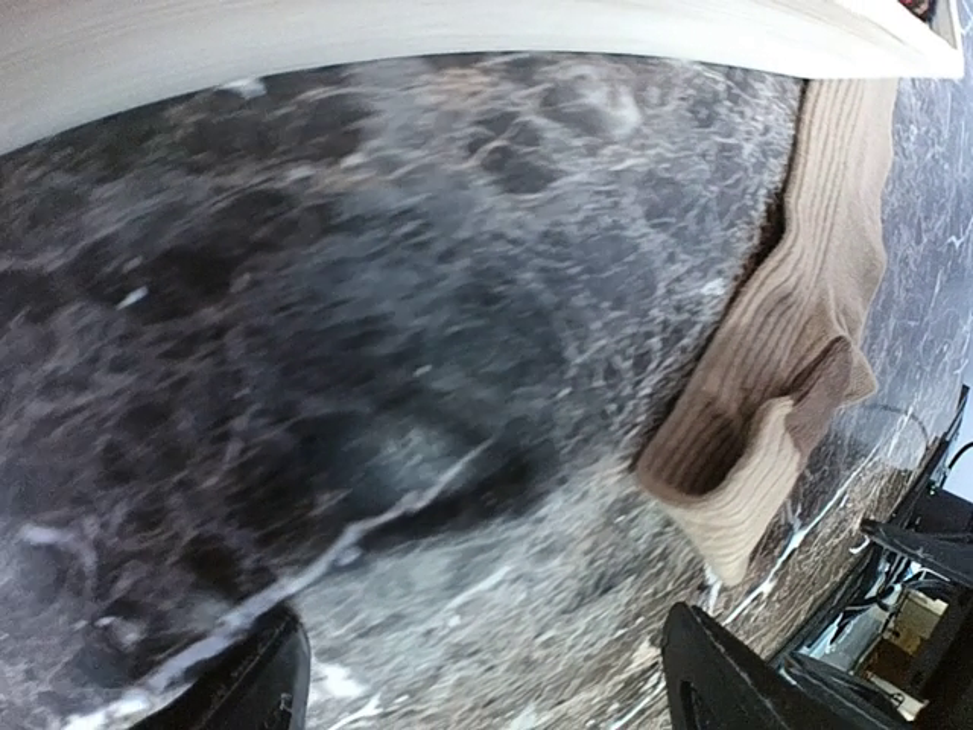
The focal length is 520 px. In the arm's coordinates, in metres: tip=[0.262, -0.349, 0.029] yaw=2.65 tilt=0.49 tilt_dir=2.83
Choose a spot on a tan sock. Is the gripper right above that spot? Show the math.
Tan sock: pixel (782, 364)
Spot straight below the gripper: (442, 584)
Offset right in the image ≈ 0.115 m
Offset up in the image ≈ 0.032 m
Image right, in the arm's axes = (cos(yaw), sin(yaw)) = (cos(2.65), sin(2.65)) = (-0.882, 0.472)
Image up, in the arm's axes = (-sin(yaw), cos(yaw)) = (-0.472, -0.882)
Move = offset right × image right + offset up × image up = 0.115 × (-0.882, 0.472) + 0.032 × (-0.472, -0.882) = (-0.117, 0.026) m
Goal = tip + move = (0.262, -0.349) + (-0.117, 0.026) = (0.145, -0.323) m
Length of the move = √((-0.117)² + 0.026²) = 0.120 m
Lined up (within 0.02 m)? 0.120 ≥ 0.02, so no
